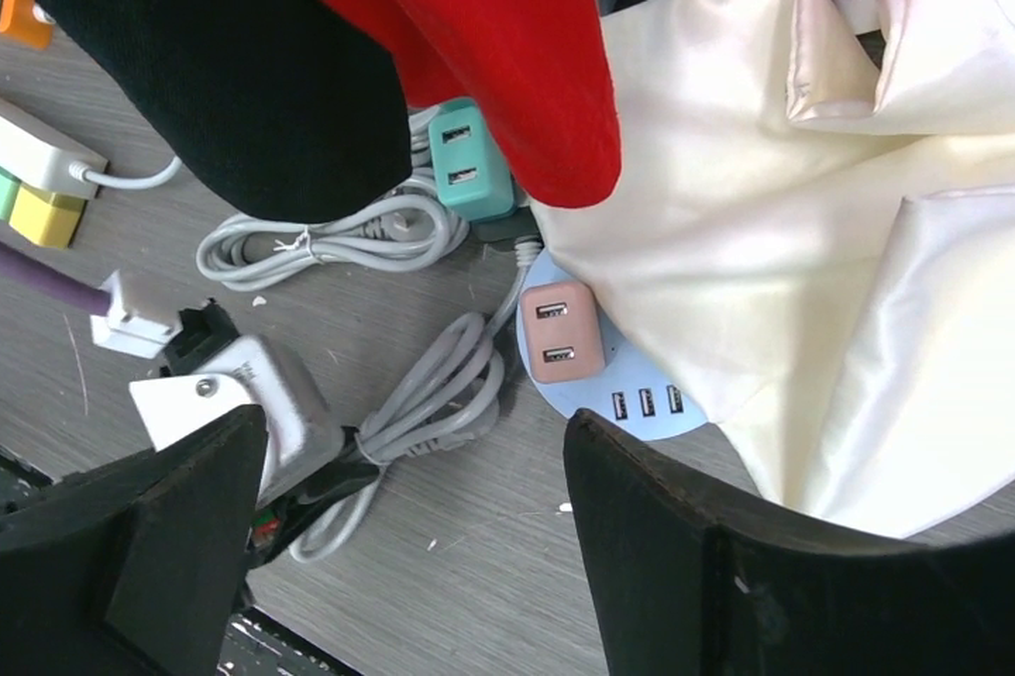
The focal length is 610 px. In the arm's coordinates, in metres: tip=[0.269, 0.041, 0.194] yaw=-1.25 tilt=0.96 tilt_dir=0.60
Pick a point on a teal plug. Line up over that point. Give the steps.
Teal plug: at (472, 176)
Going straight down, the gripper lands at: (545, 390)
Gap right in the picture ~ -0.015 m
Gap up in the picture ~ 0.092 m
Picture right, in the arm's axes = (cos(yaw), sin(yaw)) = (cos(-1.25), sin(-1.25)) = (0.315, -0.949)
Picture up, in the arm's axes = (-sin(yaw), cos(yaw)) = (0.949, 0.315)
Move = gap right * picture right + gap up * picture up = -0.015 * (0.315, -0.949) + 0.092 * (0.949, 0.315) = (0.083, 0.043) m
Goal = tip + move = (0.269, 0.041) + (0.083, 0.043) = (0.352, 0.084) m
Distance to move = sqrt(0.083**2 + 0.043**2) = 0.093 m
Lined up already (within 0.02 m)? 0.093 >= 0.02, so no
